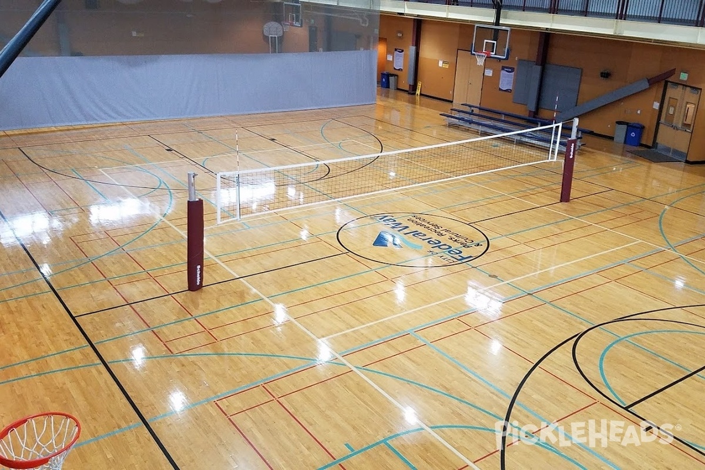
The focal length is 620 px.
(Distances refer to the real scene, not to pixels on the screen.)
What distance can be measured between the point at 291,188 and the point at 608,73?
1374 cm

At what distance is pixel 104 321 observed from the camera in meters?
9.29

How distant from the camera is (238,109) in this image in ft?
83.1

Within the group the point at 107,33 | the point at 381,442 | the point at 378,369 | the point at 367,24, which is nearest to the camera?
the point at 381,442

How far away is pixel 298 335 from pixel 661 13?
1683 centimetres

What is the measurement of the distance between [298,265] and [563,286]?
4.77 metres

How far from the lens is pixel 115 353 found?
8.52 meters

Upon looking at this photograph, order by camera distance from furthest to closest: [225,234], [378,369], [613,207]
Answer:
[613,207] → [225,234] → [378,369]

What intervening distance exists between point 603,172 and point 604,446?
13134mm

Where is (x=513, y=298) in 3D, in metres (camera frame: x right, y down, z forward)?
(2.72, 1.08, 10.50)

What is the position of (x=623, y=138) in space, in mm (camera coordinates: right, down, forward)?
(9836, -3485, 22469)

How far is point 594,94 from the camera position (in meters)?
23.5

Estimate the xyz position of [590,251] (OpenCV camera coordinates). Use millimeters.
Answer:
(4850, 329, 12609)

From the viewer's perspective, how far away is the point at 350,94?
28.1 meters

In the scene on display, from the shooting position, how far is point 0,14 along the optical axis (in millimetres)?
20203

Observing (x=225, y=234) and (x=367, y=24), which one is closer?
(x=225, y=234)

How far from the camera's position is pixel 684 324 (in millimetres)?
9945

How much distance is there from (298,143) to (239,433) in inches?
578

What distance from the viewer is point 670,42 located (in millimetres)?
17953

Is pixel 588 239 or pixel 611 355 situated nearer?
pixel 611 355

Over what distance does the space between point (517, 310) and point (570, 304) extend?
38.6 inches

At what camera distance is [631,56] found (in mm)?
21938

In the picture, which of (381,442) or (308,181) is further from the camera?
(308,181)
